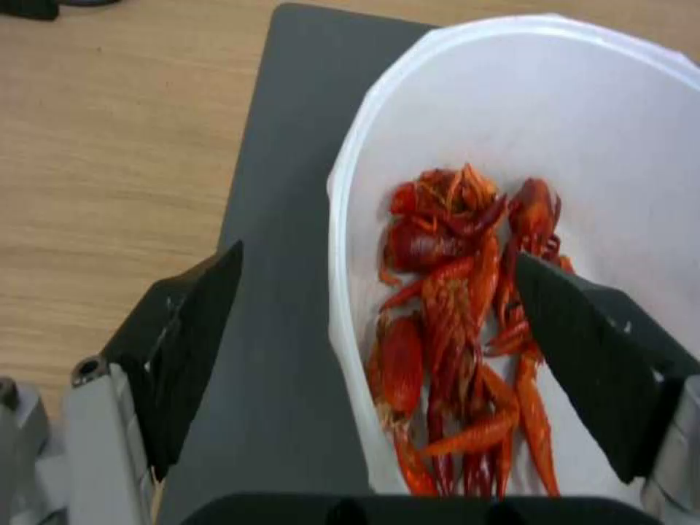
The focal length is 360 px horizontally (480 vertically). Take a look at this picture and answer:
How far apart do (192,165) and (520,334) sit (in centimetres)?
25.3

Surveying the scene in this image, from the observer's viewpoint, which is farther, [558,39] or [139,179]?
[139,179]

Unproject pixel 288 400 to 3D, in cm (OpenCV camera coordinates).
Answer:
(-3.8, 6.2, 21.7)

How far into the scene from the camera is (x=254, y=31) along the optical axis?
348mm

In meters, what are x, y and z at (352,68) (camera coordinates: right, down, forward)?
(0.003, -0.140, 0.334)

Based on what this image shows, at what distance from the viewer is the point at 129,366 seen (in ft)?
0.254

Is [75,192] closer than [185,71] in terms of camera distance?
Yes

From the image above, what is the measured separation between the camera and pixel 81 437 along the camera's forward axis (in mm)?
64

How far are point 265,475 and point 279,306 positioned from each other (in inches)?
3.12

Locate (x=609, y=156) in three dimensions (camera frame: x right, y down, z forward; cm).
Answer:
(16.3, -5.1, 21.9)

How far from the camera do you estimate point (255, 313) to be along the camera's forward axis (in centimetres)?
23.7

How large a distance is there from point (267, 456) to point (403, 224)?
0.439 feet

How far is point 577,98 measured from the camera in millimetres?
215

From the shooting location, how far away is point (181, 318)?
91 millimetres

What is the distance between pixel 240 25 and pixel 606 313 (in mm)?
366

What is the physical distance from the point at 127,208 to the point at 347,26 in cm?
24.4

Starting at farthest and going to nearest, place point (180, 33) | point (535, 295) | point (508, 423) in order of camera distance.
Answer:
1. point (180, 33)
2. point (508, 423)
3. point (535, 295)

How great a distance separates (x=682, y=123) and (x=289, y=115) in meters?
0.265

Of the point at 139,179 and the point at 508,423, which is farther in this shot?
the point at 139,179

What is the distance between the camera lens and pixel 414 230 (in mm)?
224

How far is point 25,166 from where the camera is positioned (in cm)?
26.6

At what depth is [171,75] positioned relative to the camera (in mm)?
315

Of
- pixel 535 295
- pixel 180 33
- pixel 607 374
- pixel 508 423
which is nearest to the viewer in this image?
pixel 607 374
